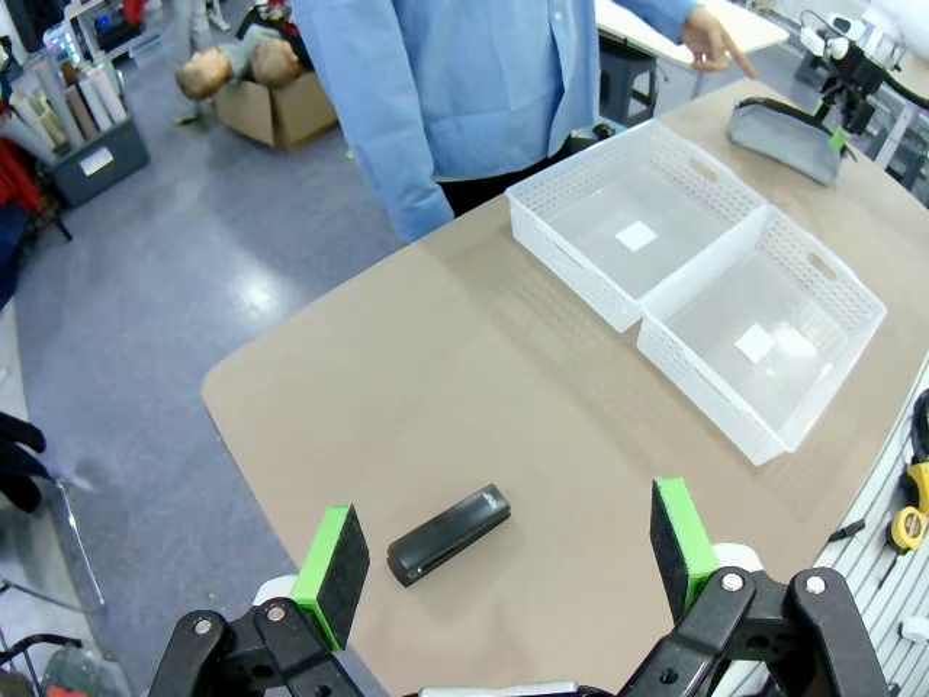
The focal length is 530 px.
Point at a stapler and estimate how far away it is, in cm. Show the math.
Position in the image: (449, 533)
Opposite edges: (391, 570), (505, 498)
Size in pixels = √((505 − 391)² + (570 − 498)²) = 135 px
True size ≈ 11.8 cm
Distance from the camera = focal length × true size ÷ size in pixels = 530 × 11.8 ÷ 135 = 46.3 cm
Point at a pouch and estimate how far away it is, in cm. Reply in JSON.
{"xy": [784, 135], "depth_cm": 73.5}
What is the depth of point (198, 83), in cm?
176.3
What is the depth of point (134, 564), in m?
1.261
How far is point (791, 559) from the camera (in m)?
0.445
